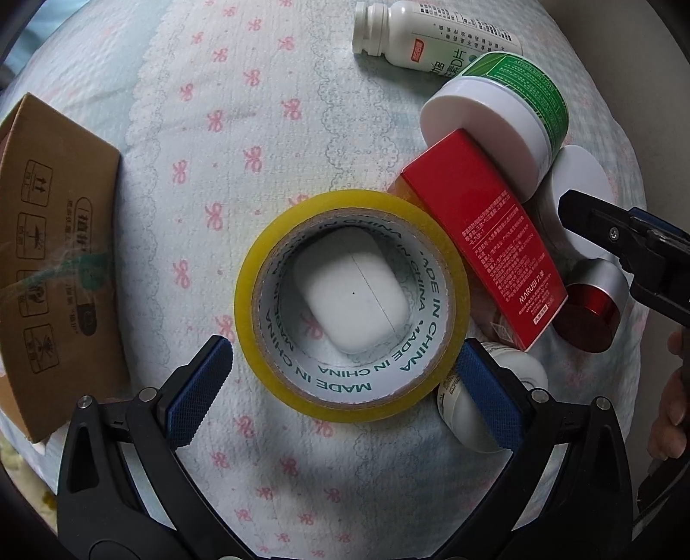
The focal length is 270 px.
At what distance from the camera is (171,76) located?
125mm

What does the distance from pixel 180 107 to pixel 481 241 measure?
19.1 centimetres

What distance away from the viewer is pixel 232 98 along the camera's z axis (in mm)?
129

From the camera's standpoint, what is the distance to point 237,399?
0.414ft

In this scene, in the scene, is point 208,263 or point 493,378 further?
point 208,263

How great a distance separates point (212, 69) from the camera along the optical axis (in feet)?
0.420

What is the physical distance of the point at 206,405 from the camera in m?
0.081

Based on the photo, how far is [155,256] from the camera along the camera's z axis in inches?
5.02

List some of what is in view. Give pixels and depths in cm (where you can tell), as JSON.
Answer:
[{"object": "white pill bottle", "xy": [436, 38]}, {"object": "white earbud case", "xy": [355, 301], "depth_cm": 12.1}, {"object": "red box", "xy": [482, 258], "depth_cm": 9.9}, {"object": "open cardboard box", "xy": [51, 258]}, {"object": "green-labelled jar", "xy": [500, 107], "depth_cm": 7.7}, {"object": "small white jar", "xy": [466, 419], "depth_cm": 9.4}]

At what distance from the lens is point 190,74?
0.415 ft

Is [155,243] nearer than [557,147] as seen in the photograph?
No

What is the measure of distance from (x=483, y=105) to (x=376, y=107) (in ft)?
0.235

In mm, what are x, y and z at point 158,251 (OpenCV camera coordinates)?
(-109, -7, 128)

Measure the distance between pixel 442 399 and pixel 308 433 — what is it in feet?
0.247

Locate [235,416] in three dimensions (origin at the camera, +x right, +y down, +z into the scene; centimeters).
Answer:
(-6.3, 8.8, 12.5)

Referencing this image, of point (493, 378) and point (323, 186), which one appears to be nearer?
point (493, 378)

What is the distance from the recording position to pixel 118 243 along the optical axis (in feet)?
0.415

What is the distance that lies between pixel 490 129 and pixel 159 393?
0.157m
